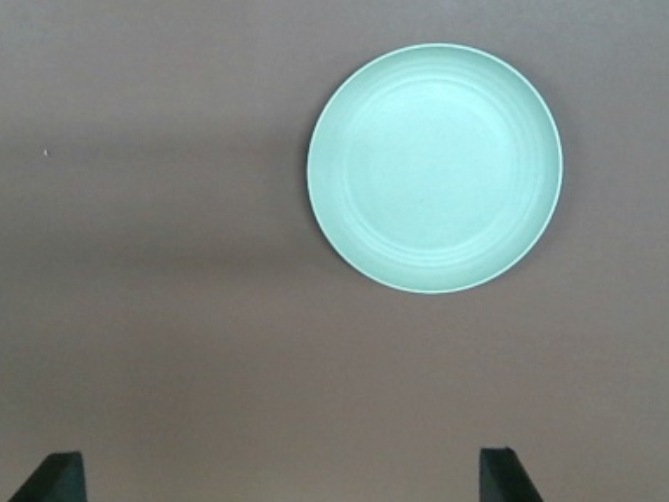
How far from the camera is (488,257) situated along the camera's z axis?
2.032ft

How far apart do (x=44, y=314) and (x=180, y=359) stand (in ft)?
0.483

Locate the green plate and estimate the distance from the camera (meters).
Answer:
[433,170], 0.606 meters

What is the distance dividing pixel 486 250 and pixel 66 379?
1.476 feet

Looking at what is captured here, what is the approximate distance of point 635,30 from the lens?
1.854 feet

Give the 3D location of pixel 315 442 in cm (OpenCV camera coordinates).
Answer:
(-2.0, 19.8, 70.4)

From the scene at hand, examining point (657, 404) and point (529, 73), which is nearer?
point (529, 73)

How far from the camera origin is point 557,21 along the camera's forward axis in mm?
568

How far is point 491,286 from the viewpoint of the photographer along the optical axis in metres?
0.642

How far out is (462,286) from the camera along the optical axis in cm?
62.4

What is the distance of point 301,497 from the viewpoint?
724 millimetres

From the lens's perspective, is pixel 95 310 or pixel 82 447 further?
pixel 82 447

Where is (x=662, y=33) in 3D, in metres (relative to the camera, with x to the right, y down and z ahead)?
(0.282, -0.186, 0.564)

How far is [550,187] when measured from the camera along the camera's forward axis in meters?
0.593

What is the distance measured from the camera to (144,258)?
0.657 meters

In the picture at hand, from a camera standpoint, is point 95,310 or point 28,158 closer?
point 28,158

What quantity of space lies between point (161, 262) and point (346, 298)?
0.185 m

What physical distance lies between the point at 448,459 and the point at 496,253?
22.9 centimetres
